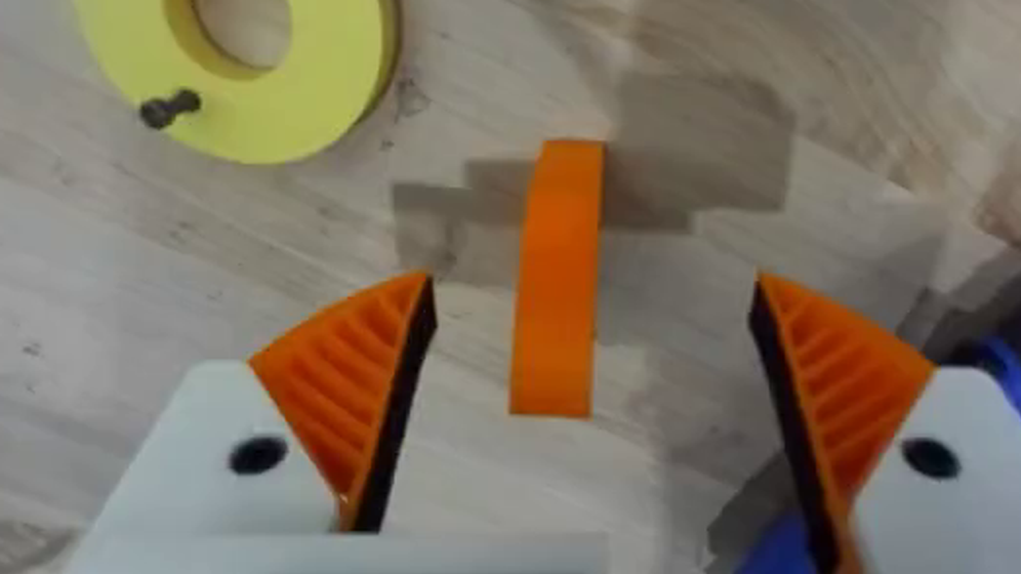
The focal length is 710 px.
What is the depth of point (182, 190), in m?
0.249
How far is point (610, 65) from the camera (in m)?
0.222
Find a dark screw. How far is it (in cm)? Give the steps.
Pixel: (164, 112)
Edges: (143, 120), (196, 94)
Size in pixels = sqrt((196 - 143)**2 + (120 - 94)**2) = 59 px
Real size ~ 1.6 cm
Depth = focal length * real size / size in pixels = 710 * 1.6 / 59 = 19.3 cm
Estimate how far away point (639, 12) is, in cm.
21.4
